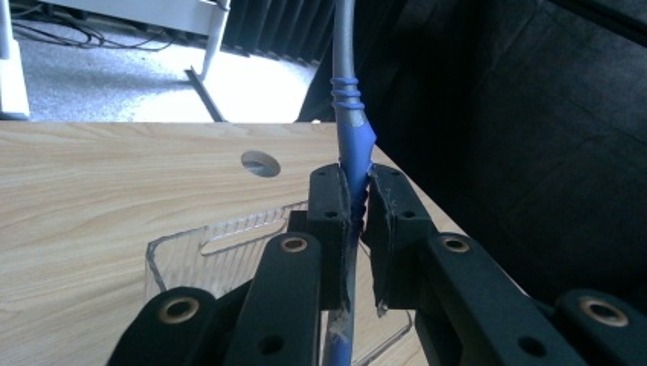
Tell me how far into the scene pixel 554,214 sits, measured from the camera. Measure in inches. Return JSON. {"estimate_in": 42.3}
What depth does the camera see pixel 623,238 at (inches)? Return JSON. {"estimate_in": 37.5}
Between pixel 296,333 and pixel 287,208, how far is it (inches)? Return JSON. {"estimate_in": 5.5}
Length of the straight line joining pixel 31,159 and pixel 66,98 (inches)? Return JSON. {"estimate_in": 48.7}
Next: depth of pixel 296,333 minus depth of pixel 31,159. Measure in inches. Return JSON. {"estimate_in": -8.9}
